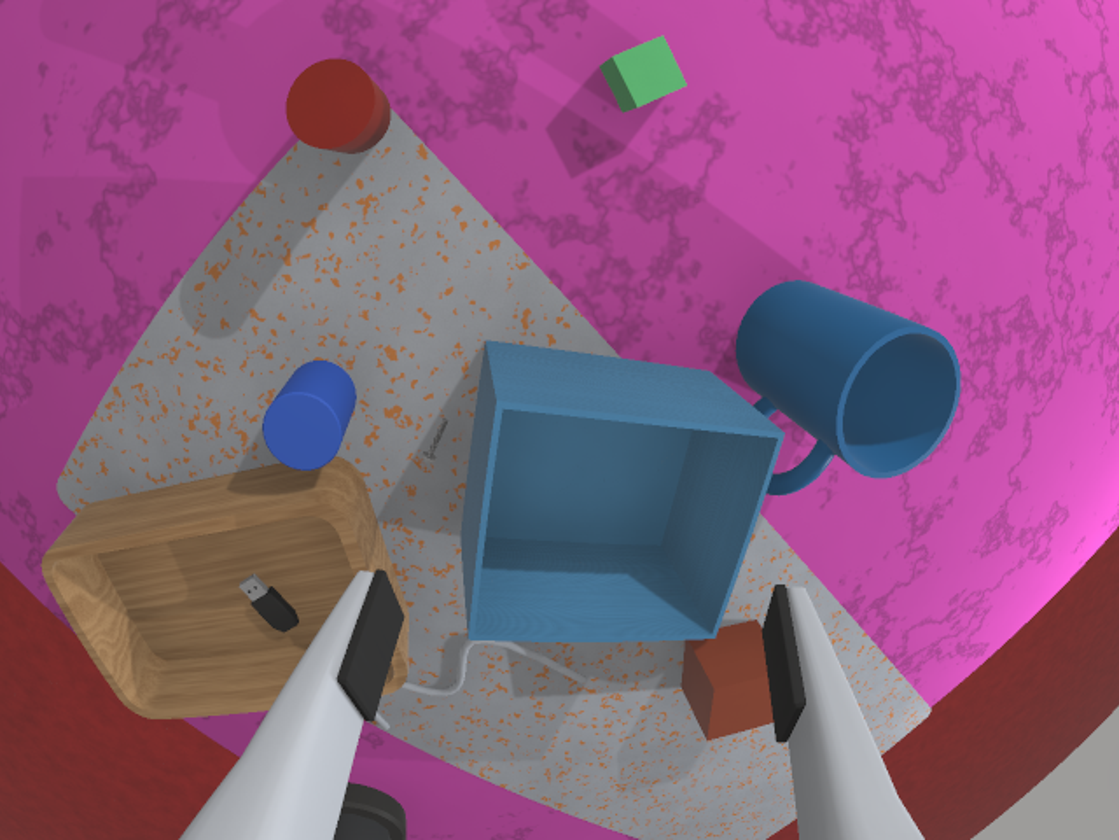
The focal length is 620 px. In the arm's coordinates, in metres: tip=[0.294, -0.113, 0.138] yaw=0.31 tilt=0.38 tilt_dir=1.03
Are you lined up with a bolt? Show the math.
Bolt: at (429, 454)
Where the gripper would land: (495, 324)
Gap right in the picture ≈ -0.037 m
Gap up in the picture ≈ -0.061 m
Picture right, in the arm's axes = (cos(yaw), sin(yaw)) = (cos(0.31), sin(0.31)) = (0.952, 0.305)
Picture up, in the arm's axes = (-sin(yaw), cos(yaw)) = (-0.305, 0.952)
Move = gap right · picture right + gap up · picture up = -0.037 · (0.952, 0.305) + (-0.061) · (-0.305, 0.952) = (-0.017, -0.069) m
New position = tip + move = (0.294, -0.113) + (-0.017, -0.069) = (0.277, -0.182) m
Length of the move = √((-0.017)² + (-0.069)²) = 0.071 m
Lined up (within 0.02 m)? 0.071 ≥ 0.02, so no
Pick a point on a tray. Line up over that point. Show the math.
Tray: at (191, 592)
Where the gripper would land: (495, 324)
Gap right in the picture ≈ -0.192 m
Gap up in the picture ≈ -0.134 m
Picture right, in the arm's axes = (cos(yaw), sin(yaw)) = (cos(0.31), sin(0.31)) = (0.952, 0.305)
Picture up, in the arm's axes = (-sin(yaw), cos(yaw)) = (-0.305, 0.952)
Move = gap right · picture right + gap up · picture up = -0.192 · (0.952, 0.305) + (-0.134) · (-0.305, 0.952) = (-0.142, -0.186) m
New position = tip + move = (0.294, -0.113) + (-0.142, -0.186) = (0.152, -0.299) m
Length of the move = √((-0.142)² + (-0.186)²) = 0.234 m
Lined up before moving (within 0.02 m)? 0.234 ≥ 0.02, so no
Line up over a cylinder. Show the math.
Cylinder: at (310, 415)
Where the gripper would land: (495, 324)
Gap right in the picture ≈ -0.081 m
Gap up in the picture ≈ -0.020 m
Picture right, in the arm's axes = (cos(yaw), sin(yaw)) = (cos(0.31), sin(0.31)) = (0.952, 0.305)
Picture up, in the arm's axes = (-sin(yaw), cos(yaw)) = (-0.305, 0.952)
Move = gap right · picture right + gap up · picture up = -0.081 · (0.952, 0.305) + (-0.020) · (-0.305, 0.952) = (-0.071, -0.044) m
New position = tip + move = (0.294, -0.113) + (-0.071, -0.044) = (0.223, -0.157) m
Length of the move = √((-0.071)² + (-0.044)²) = 0.084 m
Lined up before moving (within 0.02 m)? 0.084 ≥ 0.02, so no
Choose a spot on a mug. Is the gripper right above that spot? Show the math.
Mug: at (819, 364)
Where the gripper would land: (495, 324)
Gap right in the picture ≈ 0.124 m
Gap up in the picture ≈ -0.005 m
Picture right, in the arm's axes = (cos(yaw), sin(yaw)) = (cos(0.31), sin(0.31)) = (0.952, 0.305)
Picture up, in the arm's axes = (-sin(yaw), cos(yaw)) = (-0.305, 0.952)
Move = gap right · picture right + gap up · picture up = 0.124 · (0.952, 0.305) + (-0.005) · (-0.305, 0.952) = (0.120, 0.033) m
New position = tip + move = (0.294, -0.113) + (0.120, 0.033) = (0.414, -0.080) m
Length of the move = √(0.120² + 0.033²) = 0.124 m
Lined up (within 0.02 m)? 0.124 ≥ 0.02, so no
